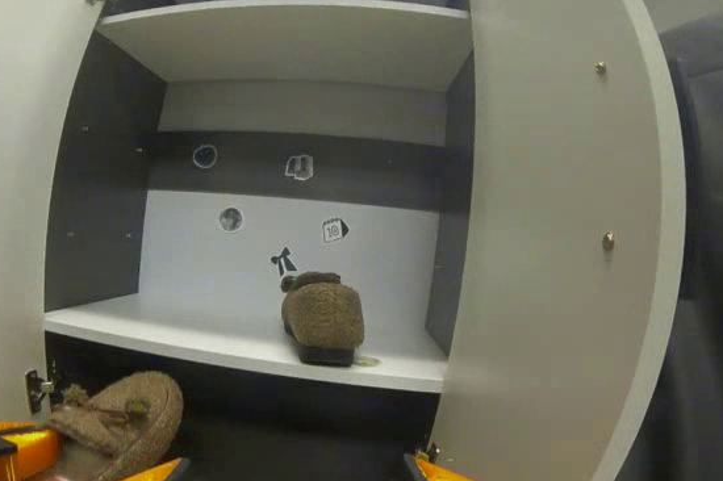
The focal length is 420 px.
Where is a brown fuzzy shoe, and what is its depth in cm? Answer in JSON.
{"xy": [325, 304], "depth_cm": 39.8}
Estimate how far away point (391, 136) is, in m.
0.624
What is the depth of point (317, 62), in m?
0.542
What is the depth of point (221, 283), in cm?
68.8
